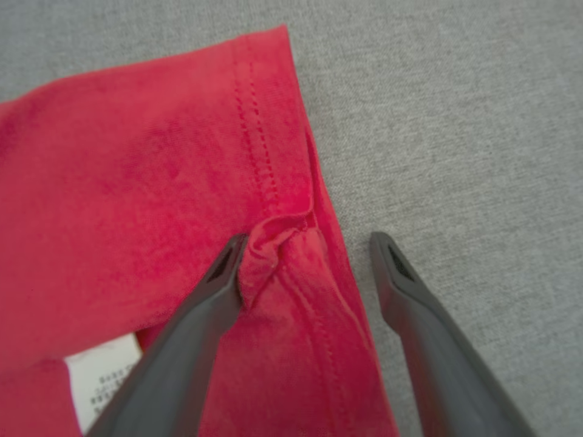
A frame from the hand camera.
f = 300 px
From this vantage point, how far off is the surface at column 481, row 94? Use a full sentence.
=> From where the picture was taken, the surface at column 481, row 94 is about 107 millimeters away.
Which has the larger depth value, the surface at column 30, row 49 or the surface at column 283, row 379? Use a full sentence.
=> Of the pair the surface at column 30, row 49 and the surface at column 283, row 379, the one farther out is the surface at column 30, row 49.
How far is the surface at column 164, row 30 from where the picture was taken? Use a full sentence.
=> The distance between the lens and the surface at column 164, row 30 is 115 millimeters.
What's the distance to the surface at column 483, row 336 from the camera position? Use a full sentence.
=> The depth at the surface at column 483, row 336 is 95 millimeters.
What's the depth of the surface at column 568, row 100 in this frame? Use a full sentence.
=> The surface at column 568, row 100 is at a depth of 107 millimeters.
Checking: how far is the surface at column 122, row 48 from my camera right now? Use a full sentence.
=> The depth of the surface at column 122, row 48 is 114 millimeters.
